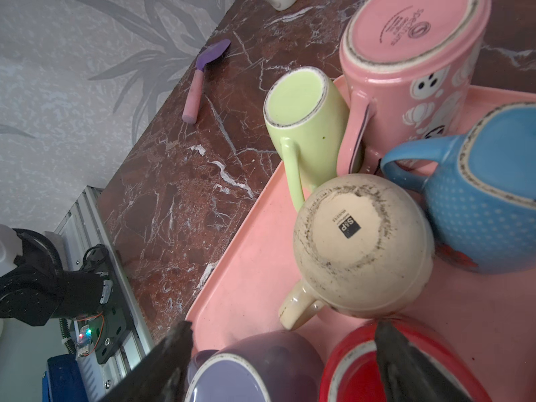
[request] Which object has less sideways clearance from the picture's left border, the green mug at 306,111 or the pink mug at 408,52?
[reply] The green mug
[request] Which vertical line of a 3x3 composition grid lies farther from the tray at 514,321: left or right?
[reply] Left
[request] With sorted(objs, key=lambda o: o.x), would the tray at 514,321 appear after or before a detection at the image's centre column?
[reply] After
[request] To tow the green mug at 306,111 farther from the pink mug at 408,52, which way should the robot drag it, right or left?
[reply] Left
